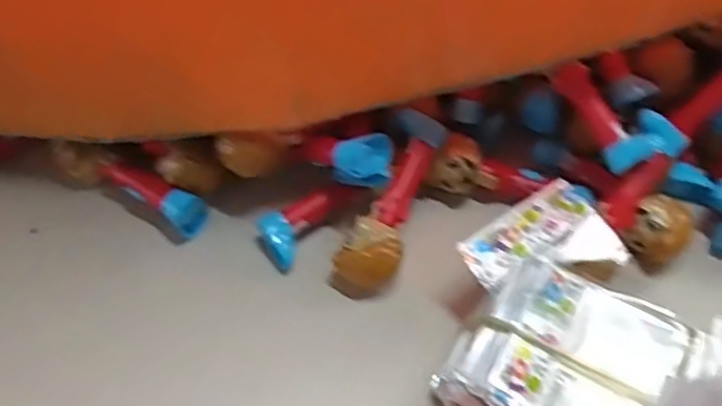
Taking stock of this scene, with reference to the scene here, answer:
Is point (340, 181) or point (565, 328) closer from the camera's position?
point (565, 328)

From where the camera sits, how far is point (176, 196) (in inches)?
19.15

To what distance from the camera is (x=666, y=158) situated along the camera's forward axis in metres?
0.483

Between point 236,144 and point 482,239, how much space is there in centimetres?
17.2

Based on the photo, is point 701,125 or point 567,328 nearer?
point 567,328

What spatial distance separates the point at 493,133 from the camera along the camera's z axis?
534 millimetres

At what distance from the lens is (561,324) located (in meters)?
0.442

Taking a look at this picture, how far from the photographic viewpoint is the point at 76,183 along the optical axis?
0.519 m

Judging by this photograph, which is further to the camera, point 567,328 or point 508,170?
point 508,170

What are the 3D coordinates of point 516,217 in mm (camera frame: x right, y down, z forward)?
(99, 9, 461)

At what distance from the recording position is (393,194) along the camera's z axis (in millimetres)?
492

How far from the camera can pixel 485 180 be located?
20.42 inches

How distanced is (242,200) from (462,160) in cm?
16.0

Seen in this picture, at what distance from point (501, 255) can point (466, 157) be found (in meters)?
0.094

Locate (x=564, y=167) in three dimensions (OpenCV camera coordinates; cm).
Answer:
(15.2, -2.6, 53.9)

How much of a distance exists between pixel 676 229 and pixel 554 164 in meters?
0.098

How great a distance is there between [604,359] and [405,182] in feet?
0.559

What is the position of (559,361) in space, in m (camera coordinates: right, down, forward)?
(0.118, 0.094, 0.428)

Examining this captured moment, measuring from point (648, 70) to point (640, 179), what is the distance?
0.088 metres

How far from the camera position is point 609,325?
0.447m

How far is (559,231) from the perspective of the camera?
18.14 inches
